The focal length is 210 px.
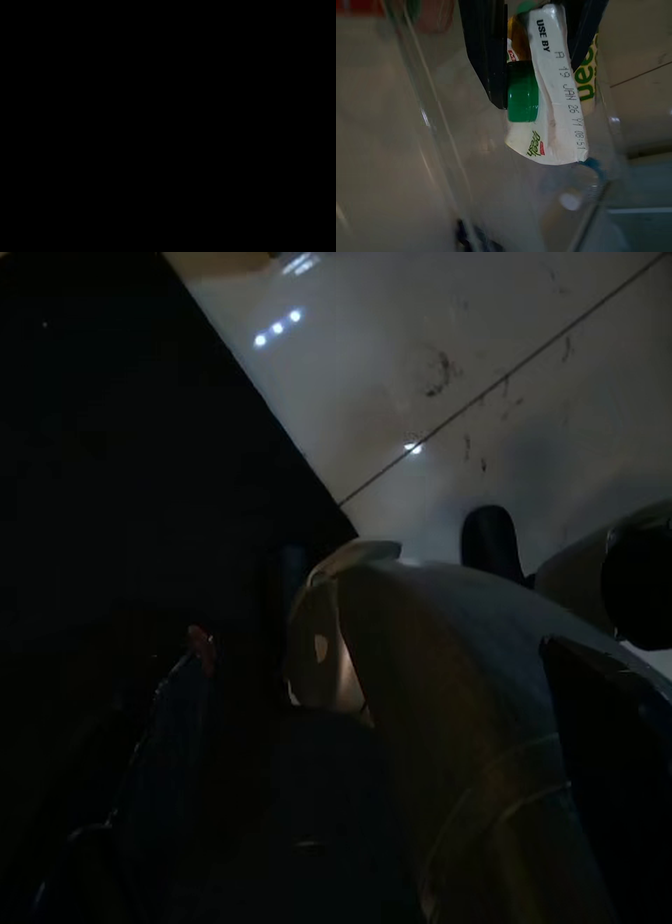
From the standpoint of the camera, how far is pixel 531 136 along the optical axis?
10.7cm

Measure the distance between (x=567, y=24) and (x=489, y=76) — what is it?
0.03 meters

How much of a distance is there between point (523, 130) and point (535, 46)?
4.9cm

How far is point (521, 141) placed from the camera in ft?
0.38

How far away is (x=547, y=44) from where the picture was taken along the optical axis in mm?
69

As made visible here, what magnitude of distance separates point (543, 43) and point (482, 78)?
2.7 centimetres

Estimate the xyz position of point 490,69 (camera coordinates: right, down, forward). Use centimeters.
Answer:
(-0.5, -2.0, 7.8)

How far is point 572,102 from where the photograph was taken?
0.08 metres

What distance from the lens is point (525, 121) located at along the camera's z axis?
0.10 m

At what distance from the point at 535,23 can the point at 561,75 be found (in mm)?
19

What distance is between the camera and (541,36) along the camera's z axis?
6.9 centimetres

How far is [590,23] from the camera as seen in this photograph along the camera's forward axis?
2.72 inches

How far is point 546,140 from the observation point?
97mm

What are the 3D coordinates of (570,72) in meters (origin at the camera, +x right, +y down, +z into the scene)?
(0.022, -0.017, 0.072)

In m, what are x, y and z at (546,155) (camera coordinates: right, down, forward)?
(0.021, 0.016, 0.105)

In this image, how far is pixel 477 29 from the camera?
69 mm
